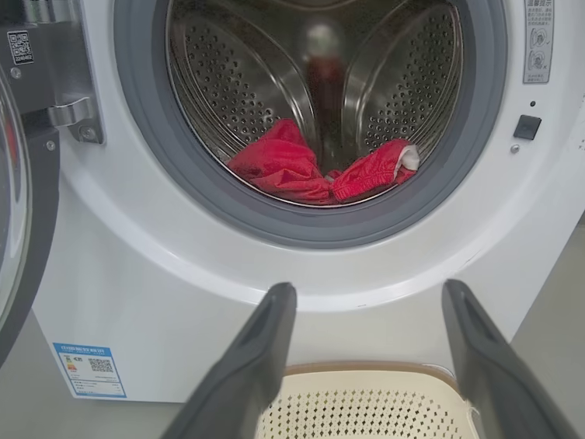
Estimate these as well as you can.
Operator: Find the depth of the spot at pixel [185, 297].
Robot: 448 millimetres
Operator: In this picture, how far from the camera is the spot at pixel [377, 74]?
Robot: 665 millimetres
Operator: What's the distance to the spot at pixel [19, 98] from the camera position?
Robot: 296 millimetres
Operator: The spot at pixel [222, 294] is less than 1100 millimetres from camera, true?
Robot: yes
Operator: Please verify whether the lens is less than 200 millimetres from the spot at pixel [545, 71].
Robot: no
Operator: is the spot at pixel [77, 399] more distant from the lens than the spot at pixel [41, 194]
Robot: yes
